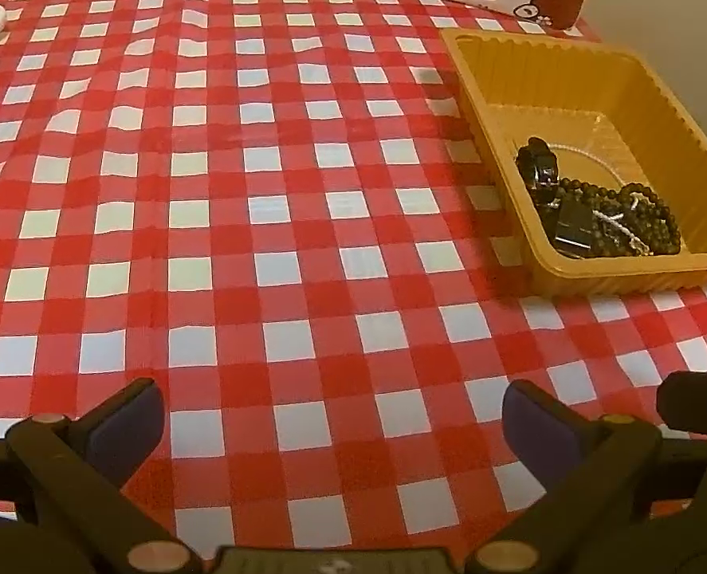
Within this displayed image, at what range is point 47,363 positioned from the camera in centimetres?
30.3

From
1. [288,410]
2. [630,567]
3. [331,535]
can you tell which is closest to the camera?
[630,567]

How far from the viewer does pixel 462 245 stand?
40.3 cm

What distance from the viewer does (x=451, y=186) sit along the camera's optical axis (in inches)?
17.35

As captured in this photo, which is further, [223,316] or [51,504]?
[223,316]

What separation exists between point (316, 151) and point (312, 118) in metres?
0.041

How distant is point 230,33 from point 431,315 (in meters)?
0.366

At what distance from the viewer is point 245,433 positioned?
0.299 meters

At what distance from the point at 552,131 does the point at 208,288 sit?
336mm

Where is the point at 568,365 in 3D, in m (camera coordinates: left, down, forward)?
(-0.132, 0.050, 0.347)

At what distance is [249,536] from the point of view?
26.6 centimetres

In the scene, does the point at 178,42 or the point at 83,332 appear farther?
the point at 178,42

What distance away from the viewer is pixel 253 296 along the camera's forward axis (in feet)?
1.165

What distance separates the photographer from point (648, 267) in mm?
332

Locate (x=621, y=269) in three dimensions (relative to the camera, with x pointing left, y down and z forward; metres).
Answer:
(-0.159, -0.008, 0.327)

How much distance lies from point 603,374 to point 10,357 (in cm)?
35.6

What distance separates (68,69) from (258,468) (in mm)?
410

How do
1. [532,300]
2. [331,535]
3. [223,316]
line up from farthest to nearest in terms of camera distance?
[532,300]
[223,316]
[331,535]

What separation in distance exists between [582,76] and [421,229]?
244mm

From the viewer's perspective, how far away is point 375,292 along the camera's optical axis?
36.7cm

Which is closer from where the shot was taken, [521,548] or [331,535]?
[521,548]

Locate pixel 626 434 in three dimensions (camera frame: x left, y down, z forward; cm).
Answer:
(-4.6, 2.6, 9.2)

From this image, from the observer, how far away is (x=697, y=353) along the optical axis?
1.184 ft
